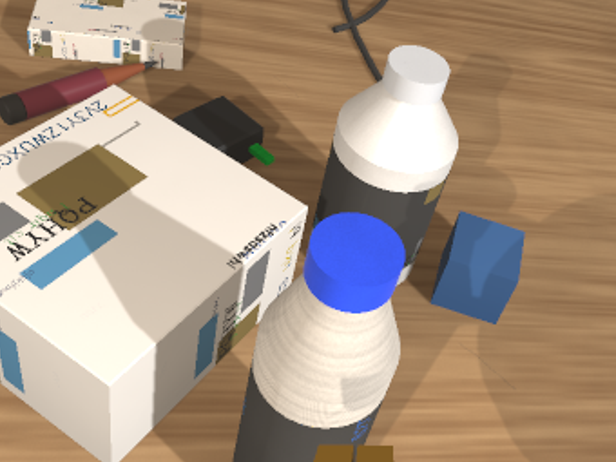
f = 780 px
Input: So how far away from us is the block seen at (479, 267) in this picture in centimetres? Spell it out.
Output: forty-one centimetres
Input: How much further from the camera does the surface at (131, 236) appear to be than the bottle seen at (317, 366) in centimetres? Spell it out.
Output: ten centimetres
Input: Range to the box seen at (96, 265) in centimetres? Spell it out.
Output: thirty-four centimetres
